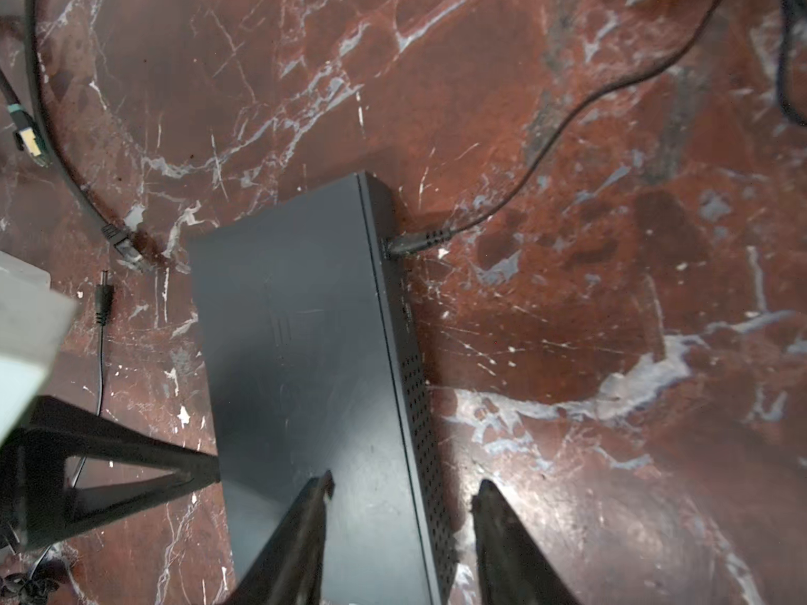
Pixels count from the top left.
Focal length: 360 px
the plug @ x=104, y=296 along-axis distance ahead of gripper (inches) = 6.0
